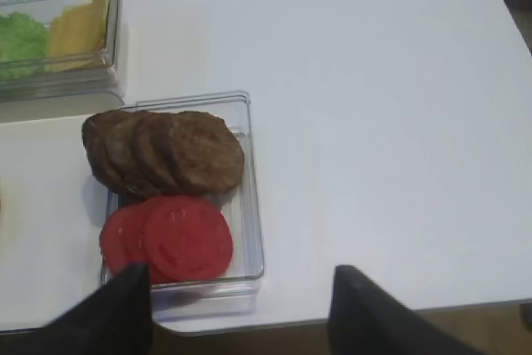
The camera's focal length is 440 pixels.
hand lateral shift for the red tomato slice at pixel (189,242) (millimetres; positive means right): -43
the red tomato slice at pixel (189,242) distance along gripper axis (millimetres): 242
